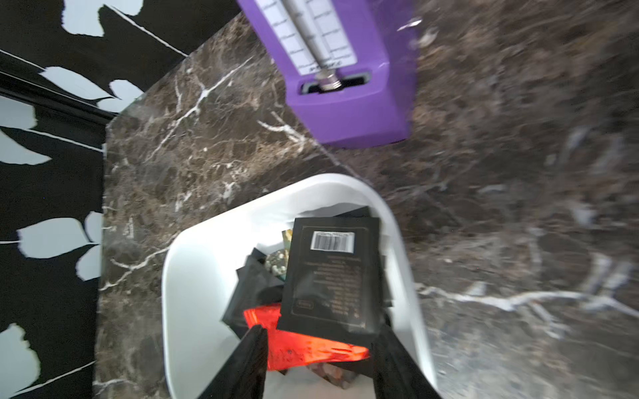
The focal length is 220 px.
[request] hmm, the tub located at (180, 293)... left of my hand or right?
1) left
2) right
[reply] 1
[request] Is the target, the purple box located at (345, 114), left or right of where the fingers are?
1) right
2) left
[reply] 1
[request] Based on the wrist camera, what up or down move of the end effector aligns it with the purple box located at (345, 114)?
1) down 7 cm
2) up 7 cm
[reply] 2
[request] How much approach distance remains between the fingertips and the tub located at (180, 293)?
1) 114 cm
2) 52 cm
3) 24 cm
4) 11 cm
[reply] 4
[request] Along the direction of approach, how far does the purple box located at (345, 114) lie ahead of the tips?
1) 25 cm
2) 38 cm
3) 12 cm
4) 17 cm
[reply] 3
